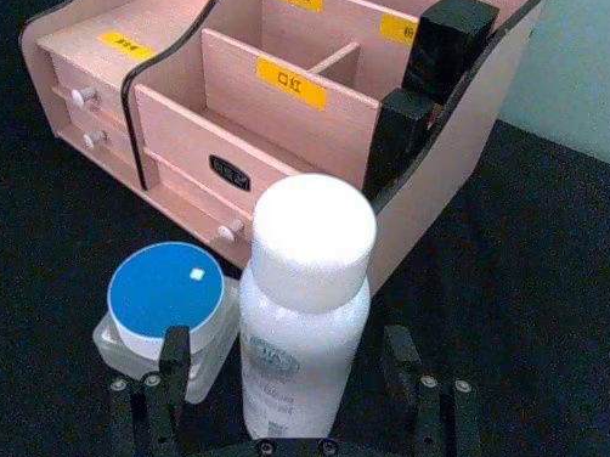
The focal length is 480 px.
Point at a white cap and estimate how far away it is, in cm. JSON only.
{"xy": [312, 238], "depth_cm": 12.9}
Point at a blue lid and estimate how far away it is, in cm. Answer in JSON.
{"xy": [164, 305], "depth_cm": 21.7}
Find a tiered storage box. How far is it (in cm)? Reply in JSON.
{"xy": [182, 135], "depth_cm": 27.4}
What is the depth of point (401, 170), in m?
0.223
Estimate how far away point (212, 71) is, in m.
0.315
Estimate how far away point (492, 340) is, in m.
0.265
